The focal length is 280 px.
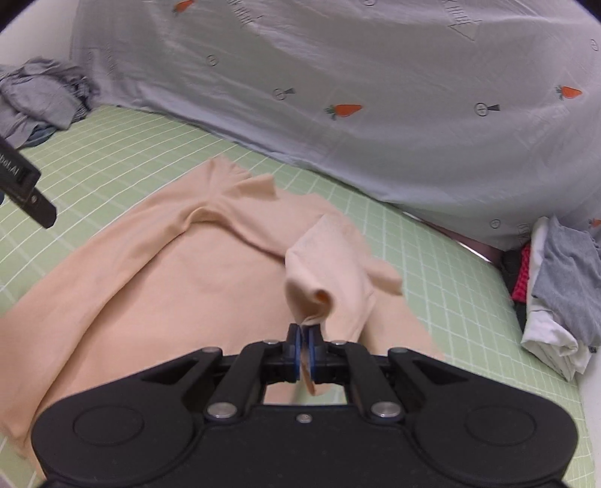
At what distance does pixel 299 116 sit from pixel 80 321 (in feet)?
1.72

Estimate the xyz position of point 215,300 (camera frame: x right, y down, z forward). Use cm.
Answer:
(-8.5, 3.7, 25.2)

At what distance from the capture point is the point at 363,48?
1.274ft

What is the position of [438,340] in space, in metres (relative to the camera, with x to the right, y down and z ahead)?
(0.172, 0.104, 0.329)

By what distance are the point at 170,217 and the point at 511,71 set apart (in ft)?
1.98

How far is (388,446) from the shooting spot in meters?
0.04

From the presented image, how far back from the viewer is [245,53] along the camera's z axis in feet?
1.48

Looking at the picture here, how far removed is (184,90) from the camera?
1.769ft

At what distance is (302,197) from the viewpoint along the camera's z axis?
18.01 inches

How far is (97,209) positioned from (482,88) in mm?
639

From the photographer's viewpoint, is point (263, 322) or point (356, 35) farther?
point (356, 35)

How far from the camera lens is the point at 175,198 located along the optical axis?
0.32 meters

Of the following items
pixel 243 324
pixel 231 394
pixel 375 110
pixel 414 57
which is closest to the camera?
pixel 231 394

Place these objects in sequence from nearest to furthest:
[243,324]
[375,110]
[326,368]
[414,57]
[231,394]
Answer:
[231,394]
[326,368]
[243,324]
[414,57]
[375,110]

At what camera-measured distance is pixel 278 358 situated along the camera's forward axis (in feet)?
0.31

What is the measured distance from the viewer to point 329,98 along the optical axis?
48.0 cm

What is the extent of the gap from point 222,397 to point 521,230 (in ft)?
2.41

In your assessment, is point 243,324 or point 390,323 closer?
point 243,324

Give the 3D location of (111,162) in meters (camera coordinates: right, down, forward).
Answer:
(-0.320, -0.161, 0.357)

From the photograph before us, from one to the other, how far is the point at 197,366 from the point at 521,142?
610 millimetres

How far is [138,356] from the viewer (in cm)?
18.0

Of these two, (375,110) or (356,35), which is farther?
(375,110)

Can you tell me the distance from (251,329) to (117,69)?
0.83 meters
